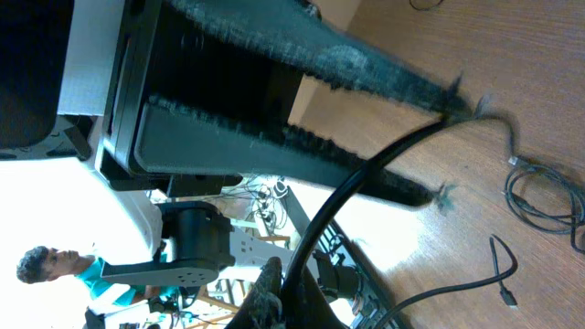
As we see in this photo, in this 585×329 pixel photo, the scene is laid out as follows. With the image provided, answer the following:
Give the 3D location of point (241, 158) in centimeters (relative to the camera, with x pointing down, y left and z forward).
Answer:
(-0.1, 1.3, 8.0)

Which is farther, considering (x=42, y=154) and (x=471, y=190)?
(x=471, y=190)

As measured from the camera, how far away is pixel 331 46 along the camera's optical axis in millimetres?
65

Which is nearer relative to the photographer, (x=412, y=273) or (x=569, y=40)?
(x=569, y=40)

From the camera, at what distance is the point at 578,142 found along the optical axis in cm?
38.1

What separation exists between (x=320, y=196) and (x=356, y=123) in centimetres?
21.6

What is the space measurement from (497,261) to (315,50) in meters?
0.491

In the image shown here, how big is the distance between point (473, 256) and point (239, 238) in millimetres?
358

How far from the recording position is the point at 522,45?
467 mm

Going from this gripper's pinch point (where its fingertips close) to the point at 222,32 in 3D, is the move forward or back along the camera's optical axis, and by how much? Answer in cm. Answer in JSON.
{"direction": "back", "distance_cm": 2.0}

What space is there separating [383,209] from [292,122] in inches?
19.71

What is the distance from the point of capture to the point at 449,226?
49.7 centimetres

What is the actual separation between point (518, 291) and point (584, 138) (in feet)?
0.712

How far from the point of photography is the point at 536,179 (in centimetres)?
40.9

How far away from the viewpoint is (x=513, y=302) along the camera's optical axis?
0.396 m

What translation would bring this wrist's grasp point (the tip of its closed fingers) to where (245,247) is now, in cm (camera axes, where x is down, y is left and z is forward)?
(8.2, 6.2, 32.2)

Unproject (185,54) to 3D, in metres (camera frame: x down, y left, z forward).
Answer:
(-0.034, 0.032, 0.091)

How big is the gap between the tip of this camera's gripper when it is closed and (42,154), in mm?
191

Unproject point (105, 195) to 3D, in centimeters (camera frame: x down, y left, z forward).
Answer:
(2.6, 15.6, 25.0)

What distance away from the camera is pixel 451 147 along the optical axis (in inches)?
20.77

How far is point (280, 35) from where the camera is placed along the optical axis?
68 mm

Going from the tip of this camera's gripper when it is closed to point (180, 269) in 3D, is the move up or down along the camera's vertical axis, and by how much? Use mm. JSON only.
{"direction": "down", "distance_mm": 84}

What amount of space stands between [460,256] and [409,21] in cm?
53.0

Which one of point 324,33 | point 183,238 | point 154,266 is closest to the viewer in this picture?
point 324,33

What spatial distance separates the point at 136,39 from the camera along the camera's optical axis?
90 mm

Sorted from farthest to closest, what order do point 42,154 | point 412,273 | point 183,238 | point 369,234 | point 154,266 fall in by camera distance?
point 369,234
point 412,273
point 183,238
point 154,266
point 42,154

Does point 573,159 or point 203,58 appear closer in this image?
point 203,58
